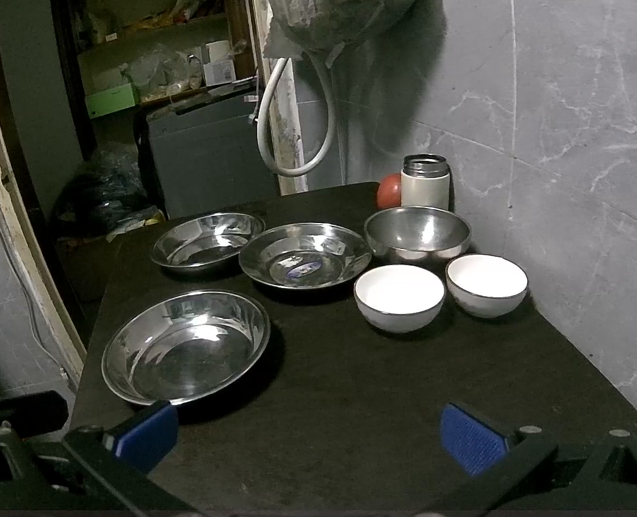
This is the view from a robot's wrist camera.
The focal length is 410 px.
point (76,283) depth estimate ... 177.8 cm
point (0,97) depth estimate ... 75.3 cm
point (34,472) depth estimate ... 5.5 cm
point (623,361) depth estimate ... 27.4 cm
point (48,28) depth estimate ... 146.8 cm
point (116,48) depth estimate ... 170.0 cm
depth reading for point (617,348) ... 28.2 cm
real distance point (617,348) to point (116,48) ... 222.5 cm
